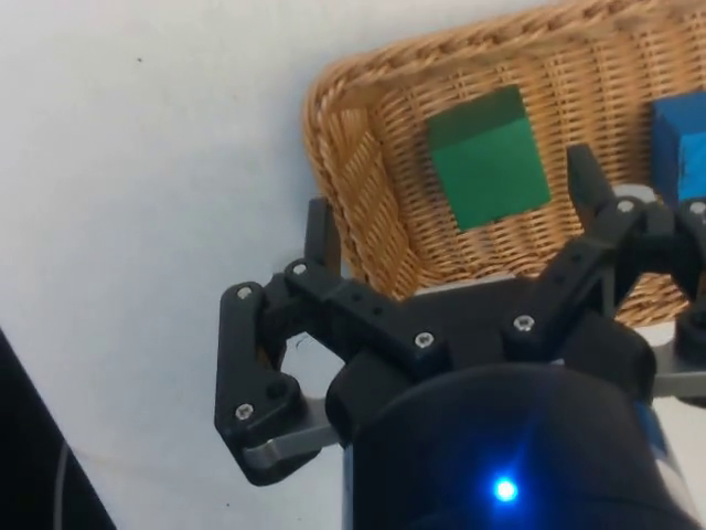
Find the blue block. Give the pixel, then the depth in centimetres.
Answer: column 682, row 144, 32.7 cm
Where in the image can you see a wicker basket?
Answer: column 343, row 188
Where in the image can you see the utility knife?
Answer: Not found
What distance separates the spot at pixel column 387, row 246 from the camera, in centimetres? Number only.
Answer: 40.1
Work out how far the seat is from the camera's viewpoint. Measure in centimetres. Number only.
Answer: Not found
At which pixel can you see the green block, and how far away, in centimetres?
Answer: column 488, row 156, 33.0 cm
